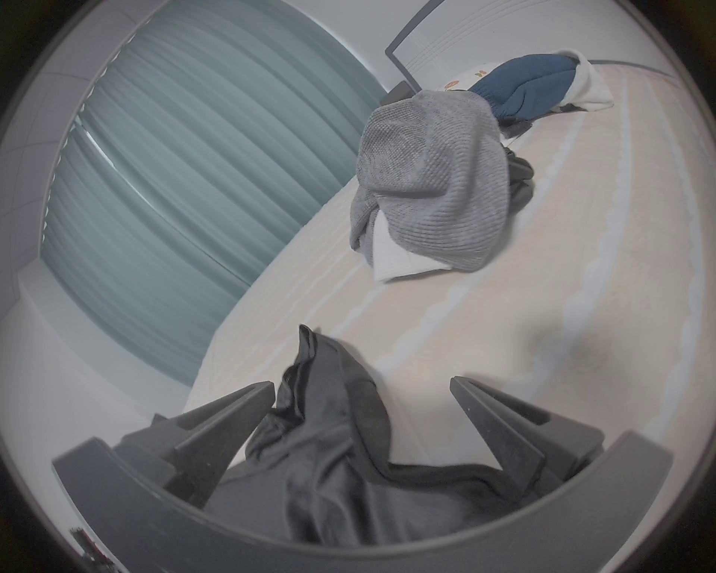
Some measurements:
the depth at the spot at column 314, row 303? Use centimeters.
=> around 29.4 cm
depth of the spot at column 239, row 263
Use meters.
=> around 1.239 m
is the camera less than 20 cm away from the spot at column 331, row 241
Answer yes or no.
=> no
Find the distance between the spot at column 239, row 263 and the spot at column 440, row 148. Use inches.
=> around 56.9 in
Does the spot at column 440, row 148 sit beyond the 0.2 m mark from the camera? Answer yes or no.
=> no
